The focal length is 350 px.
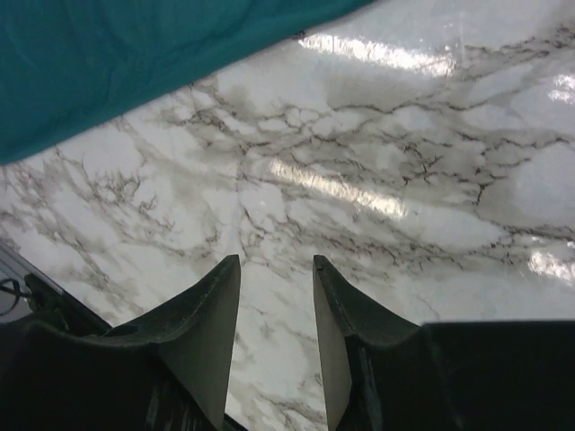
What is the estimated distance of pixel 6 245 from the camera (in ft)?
1.867

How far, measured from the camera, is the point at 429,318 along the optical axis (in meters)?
0.231

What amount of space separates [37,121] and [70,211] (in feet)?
0.358

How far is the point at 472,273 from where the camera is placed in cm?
20.9

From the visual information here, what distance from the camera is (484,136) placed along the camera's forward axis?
18.6 cm

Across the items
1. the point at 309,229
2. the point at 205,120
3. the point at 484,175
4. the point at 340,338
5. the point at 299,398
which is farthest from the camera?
the point at 299,398

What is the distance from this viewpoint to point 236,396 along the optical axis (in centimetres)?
36.5

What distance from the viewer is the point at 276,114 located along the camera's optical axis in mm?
246

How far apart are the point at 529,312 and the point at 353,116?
0.154m

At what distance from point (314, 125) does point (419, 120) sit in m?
0.066

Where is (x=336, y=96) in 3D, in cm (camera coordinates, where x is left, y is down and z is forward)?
(-2.9, -7.6, 22.0)

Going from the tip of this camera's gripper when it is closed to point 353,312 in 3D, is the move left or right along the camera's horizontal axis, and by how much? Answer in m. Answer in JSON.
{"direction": "right", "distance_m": 0.022}

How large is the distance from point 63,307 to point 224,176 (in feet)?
1.277

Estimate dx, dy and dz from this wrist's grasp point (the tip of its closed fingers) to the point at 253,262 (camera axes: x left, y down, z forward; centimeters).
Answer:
(2.4, 1.8, 14.8)

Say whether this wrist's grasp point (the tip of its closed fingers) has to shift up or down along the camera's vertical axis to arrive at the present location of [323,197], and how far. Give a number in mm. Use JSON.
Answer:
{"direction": "up", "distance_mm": 33}

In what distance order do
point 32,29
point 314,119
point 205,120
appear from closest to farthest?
point 314,119, point 205,120, point 32,29

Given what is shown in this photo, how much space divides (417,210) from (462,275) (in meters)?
0.047

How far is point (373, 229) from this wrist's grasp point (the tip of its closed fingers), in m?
0.105

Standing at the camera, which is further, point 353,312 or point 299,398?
point 299,398

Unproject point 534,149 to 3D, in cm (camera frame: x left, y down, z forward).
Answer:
(-12.3, -3.4, 17.6)

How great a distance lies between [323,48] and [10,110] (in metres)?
0.423

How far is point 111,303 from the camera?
444 millimetres

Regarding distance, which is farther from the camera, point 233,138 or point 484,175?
point 233,138

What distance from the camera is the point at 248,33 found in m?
0.235

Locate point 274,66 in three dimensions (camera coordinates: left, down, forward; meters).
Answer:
(0.010, -0.101, 0.235)

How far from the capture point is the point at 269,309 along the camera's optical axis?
0.303 meters

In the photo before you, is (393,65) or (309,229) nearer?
(393,65)
